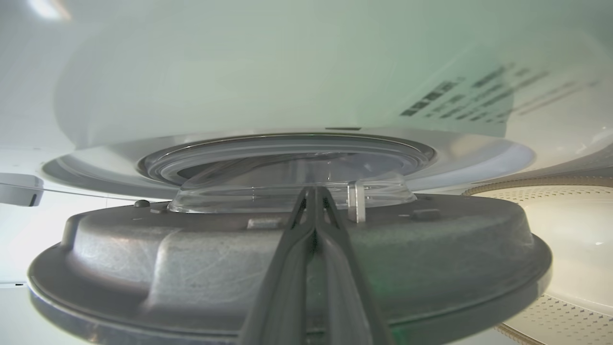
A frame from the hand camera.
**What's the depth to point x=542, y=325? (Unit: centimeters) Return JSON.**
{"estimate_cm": 34.9}

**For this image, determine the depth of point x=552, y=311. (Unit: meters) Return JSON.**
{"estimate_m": 0.342}

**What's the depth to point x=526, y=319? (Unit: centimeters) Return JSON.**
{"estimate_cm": 36.7}

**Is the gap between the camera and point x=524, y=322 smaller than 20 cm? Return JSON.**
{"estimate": false}

